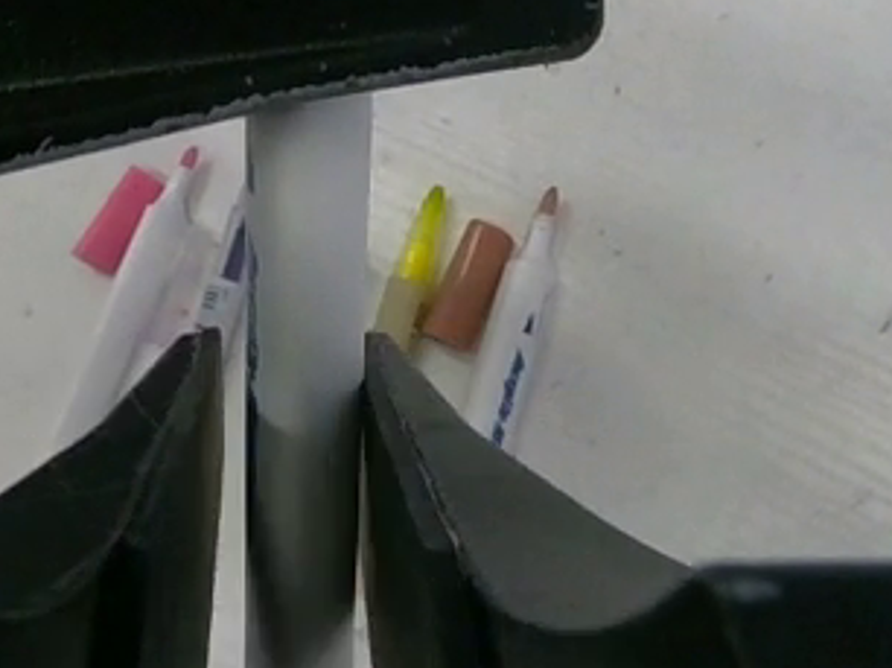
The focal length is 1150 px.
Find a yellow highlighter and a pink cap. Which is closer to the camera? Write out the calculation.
Yellow highlighter: pixel (418, 266), depth: about 27.8 cm
Pink cap: pixel (106, 237), depth: about 31.9 cm
Compare the depths: 27.8 < 31.9
Closer: yellow highlighter
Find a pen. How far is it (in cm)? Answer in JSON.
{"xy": [520, 316], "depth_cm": 26.3}
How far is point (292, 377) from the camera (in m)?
0.123
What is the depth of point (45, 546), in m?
0.078
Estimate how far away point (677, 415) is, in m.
0.250
